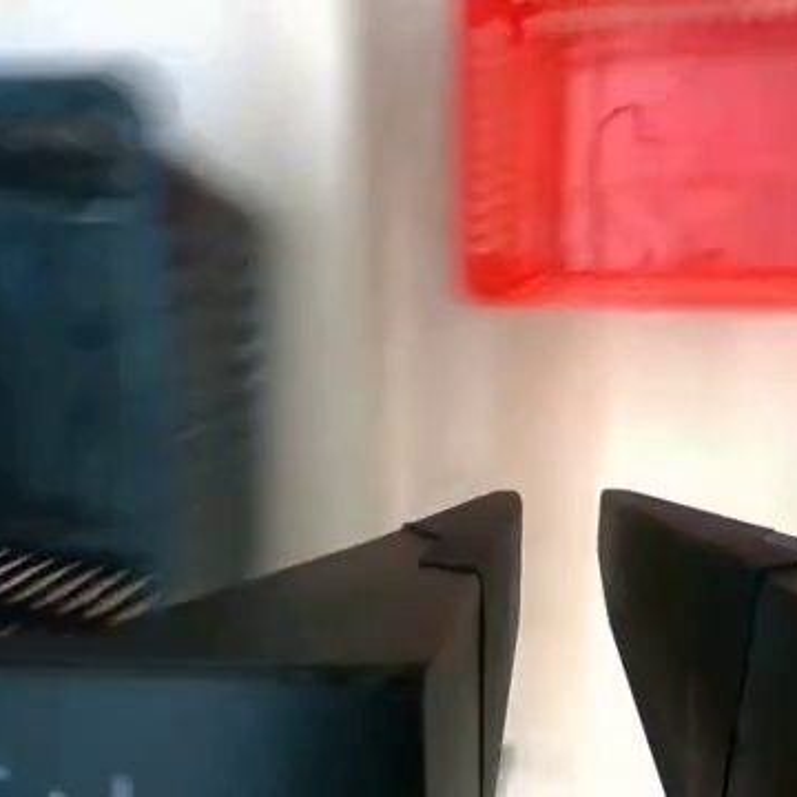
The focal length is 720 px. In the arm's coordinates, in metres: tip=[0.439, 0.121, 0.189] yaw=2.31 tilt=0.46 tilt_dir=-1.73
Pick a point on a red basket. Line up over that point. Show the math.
Red basket: at (707, 153)
Spot straight below the gripper: (658, 457)
Offset right in the image ≈ 0.020 m
Offset up in the image ≈ 0.111 m
Image right, in the arm's axes = (cos(yaw), sin(yaw)) = (cos(2.31), sin(2.31)) = (-0.674, 0.739)
Image up, in the arm's axes = (-sin(yaw), cos(yaw)) = (-0.739, -0.674)
Move = offset right × image right + offset up × image up = 0.020 × (-0.674, 0.739) + 0.111 × (-0.739, -0.674) = (-0.096, -0.060) m
Goal = tip + move = (0.439, 0.121) + (-0.096, -0.060) = (0.343, 0.061) m
Distance to move = √((-0.096)² + (-0.060)²) = 0.113 m
Lined up already (within 0.02 m)? 0.113 ≥ 0.02, so no
